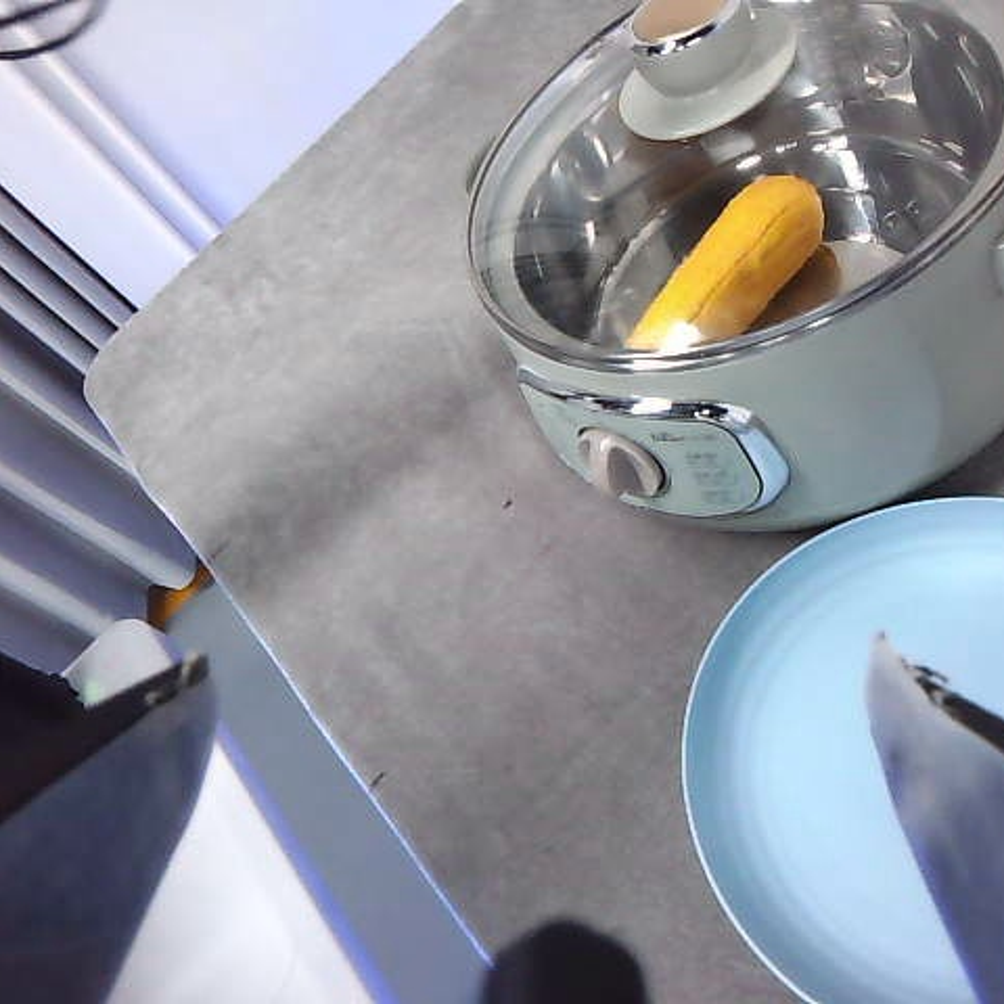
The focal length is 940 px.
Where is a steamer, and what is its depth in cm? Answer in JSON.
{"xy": [848, 419], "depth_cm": 34.8}
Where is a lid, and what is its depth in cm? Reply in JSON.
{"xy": [910, 103], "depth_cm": 43.5}
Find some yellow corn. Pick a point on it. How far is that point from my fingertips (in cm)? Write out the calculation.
Where the fingertips would meet: pixel (549, 680), depth ≈ 13.4 cm
Yellow corn: pixel (733, 264), depth ≈ 42.1 cm
Forward = object depth − fingertip depth = 42.1 − 13.4 = 28.7 cm
Right of the fingertips ≈ 8.2 cm
Down from the fingertips ≈ -13.0 cm
Total distance = √(forward² + right² + down²) = √(28.7² + 8.2² + (-13.0)²) = 32.6 cm
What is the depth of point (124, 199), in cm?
132.3
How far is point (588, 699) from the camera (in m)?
0.431
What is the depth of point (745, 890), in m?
0.344
